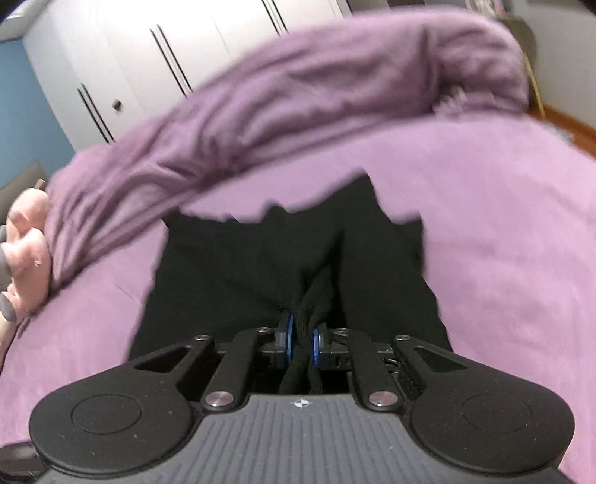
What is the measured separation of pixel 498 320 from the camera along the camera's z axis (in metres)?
0.141

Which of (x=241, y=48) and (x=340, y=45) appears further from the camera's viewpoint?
(x=241, y=48)

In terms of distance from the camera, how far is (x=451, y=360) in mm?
69

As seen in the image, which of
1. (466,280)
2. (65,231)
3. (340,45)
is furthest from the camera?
(65,231)

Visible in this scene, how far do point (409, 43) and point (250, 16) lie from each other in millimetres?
1706

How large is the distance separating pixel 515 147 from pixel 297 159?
0.338 m

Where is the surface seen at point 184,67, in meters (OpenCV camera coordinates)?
(-0.830, -1.312, 1.536)

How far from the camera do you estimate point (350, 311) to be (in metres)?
0.158

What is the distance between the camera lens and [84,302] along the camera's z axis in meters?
0.426

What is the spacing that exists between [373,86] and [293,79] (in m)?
0.143

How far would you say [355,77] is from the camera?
394 millimetres

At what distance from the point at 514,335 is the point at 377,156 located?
288 mm

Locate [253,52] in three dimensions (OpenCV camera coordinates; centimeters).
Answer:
(-9.9, -41.4, 46.6)

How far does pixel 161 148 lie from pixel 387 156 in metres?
0.465

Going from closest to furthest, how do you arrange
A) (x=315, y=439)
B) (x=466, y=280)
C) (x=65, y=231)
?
1. (x=315, y=439)
2. (x=466, y=280)
3. (x=65, y=231)

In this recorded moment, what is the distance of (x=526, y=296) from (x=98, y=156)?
0.973 metres

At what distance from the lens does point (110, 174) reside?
0.603m

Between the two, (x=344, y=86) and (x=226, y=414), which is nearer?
(x=226, y=414)

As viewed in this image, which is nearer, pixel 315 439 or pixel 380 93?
pixel 315 439

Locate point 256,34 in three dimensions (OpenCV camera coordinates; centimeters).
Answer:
(-30.6, -148.5, 145.6)

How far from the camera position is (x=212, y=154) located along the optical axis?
0.483 meters

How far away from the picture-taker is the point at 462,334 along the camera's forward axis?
0.148 m

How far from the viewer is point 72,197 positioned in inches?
22.87
